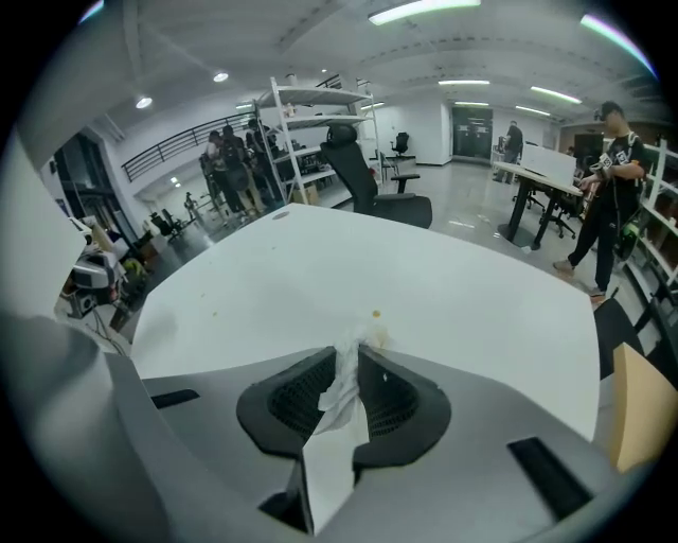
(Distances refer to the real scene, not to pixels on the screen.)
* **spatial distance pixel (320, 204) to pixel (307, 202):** 29 cm.
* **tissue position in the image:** (341, 396)
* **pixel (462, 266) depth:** 18 cm.
